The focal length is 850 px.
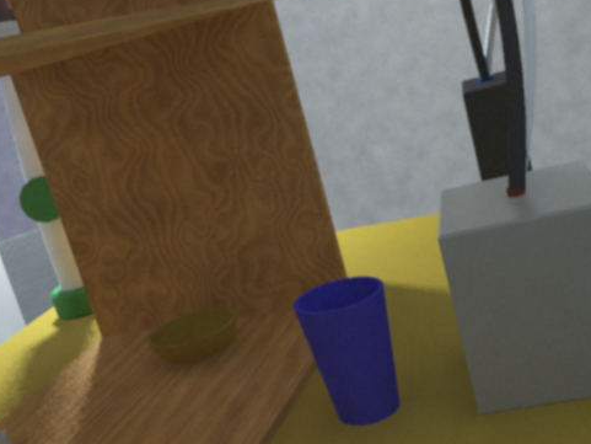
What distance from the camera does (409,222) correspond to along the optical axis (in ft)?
3.536

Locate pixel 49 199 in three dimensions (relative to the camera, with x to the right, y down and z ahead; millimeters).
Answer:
(-299, -27, 1030)

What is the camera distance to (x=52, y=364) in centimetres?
91.4

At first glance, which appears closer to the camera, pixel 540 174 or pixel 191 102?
pixel 540 174

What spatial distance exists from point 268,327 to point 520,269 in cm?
33.7

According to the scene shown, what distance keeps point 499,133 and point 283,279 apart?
0.287 meters

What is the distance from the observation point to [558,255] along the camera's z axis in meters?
0.527

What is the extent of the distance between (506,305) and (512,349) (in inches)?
1.23

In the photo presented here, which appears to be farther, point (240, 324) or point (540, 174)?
point (240, 324)

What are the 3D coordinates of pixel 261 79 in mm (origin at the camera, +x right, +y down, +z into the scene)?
(-32, -132, 783)

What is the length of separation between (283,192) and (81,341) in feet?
1.064

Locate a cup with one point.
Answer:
[352, 347]

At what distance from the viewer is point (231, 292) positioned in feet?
2.834

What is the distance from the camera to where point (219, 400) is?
0.685 meters

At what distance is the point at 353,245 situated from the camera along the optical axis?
1045 millimetres

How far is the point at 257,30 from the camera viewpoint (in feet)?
2.525

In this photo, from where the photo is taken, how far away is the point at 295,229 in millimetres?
819
